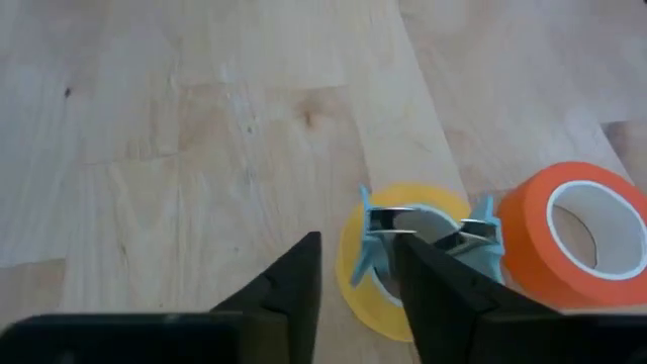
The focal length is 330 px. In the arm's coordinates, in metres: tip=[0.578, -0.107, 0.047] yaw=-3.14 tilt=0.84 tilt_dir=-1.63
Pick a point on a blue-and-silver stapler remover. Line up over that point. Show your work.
Blue-and-silver stapler remover: at (384, 218)
Going straight down, the gripper lands at: (345, 266)
Offset right in the image ≈ 0.012 m
Offset up in the image ≈ 0.011 m
Image right, in the arm's axes = (cos(yaw), sin(yaw)) = (cos(-3.14), sin(-3.14)) = (-1.000, -0.002)
Image up, in the arm's axes = (-sin(yaw), cos(yaw)) = (0.002, -1.000)
Move = offset right × image right + offset up × image up = 0.012 × (-1.000, -0.002) + 0.011 × (0.002, -1.000) = (-0.012, -0.011) m
Goal = tip + move = (0.578, -0.107) + (-0.012, -0.011) = (0.566, -0.118) m
Distance to move = √((-0.012)² + (-0.011)²) = 0.016 m
Already lined up (within 0.02 m)? 0.016 < 0.02, so yes
